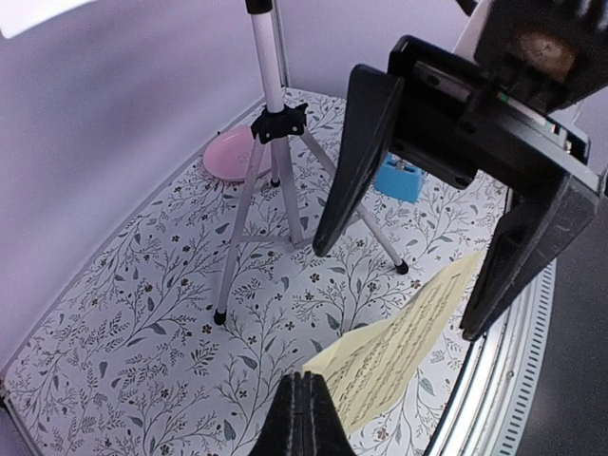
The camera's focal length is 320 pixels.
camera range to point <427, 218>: 58.9 cm
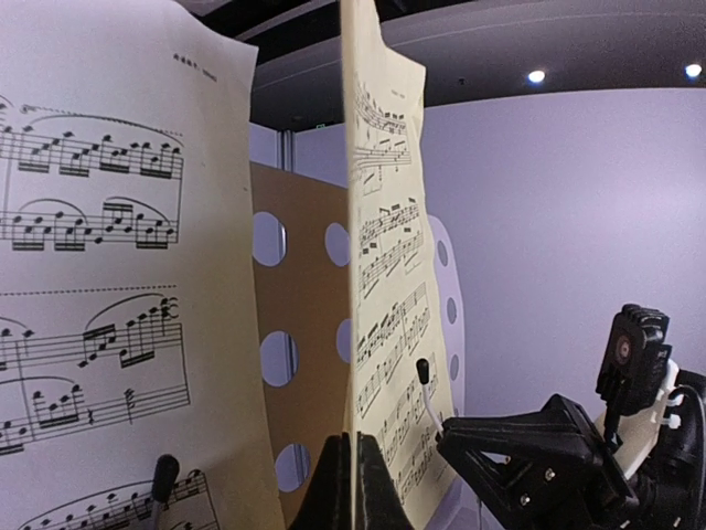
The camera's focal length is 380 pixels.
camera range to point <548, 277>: 57.4 cm
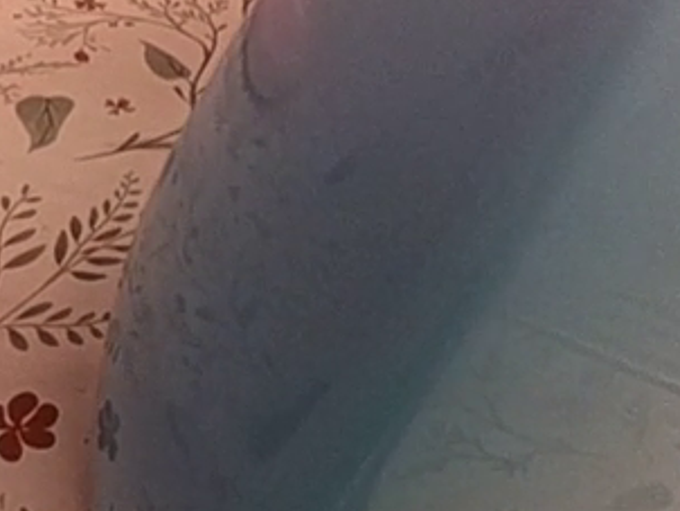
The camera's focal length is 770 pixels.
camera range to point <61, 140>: 22.7 cm
